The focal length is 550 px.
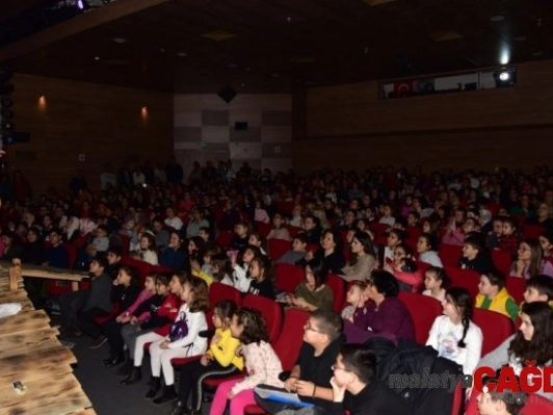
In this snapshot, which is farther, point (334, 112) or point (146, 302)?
point (334, 112)

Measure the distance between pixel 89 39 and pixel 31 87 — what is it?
4.87 meters

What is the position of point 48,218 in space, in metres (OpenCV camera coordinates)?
(-3.88, 0.19, 9.12)

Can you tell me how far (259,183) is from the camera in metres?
13.8

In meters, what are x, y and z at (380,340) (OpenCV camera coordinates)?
(0.66, 0.84, 3.51)

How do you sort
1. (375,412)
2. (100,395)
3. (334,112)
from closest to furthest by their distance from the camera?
(375,412), (100,395), (334,112)

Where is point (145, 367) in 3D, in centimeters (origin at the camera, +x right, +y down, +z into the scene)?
(-128, 155, 526)

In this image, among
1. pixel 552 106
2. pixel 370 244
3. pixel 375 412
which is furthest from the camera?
pixel 552 106

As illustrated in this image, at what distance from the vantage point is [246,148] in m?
17.7

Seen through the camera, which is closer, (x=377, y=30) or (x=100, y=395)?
(x=100, y=395)

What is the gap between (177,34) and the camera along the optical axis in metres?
9.65

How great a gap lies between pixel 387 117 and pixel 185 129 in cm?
635

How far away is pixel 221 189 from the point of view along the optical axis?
12.3m

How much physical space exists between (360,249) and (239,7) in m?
4.30

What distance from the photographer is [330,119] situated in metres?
16.4

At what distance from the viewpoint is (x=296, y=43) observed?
1057 cm

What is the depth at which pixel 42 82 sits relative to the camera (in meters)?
13.9

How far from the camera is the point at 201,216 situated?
9019 mm

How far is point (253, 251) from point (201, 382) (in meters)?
1.95

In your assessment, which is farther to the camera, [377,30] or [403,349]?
[377,30]

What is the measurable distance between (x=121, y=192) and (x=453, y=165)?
855cm

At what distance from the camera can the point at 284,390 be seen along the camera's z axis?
11.2ft

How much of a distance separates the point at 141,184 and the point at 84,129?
2421 mm
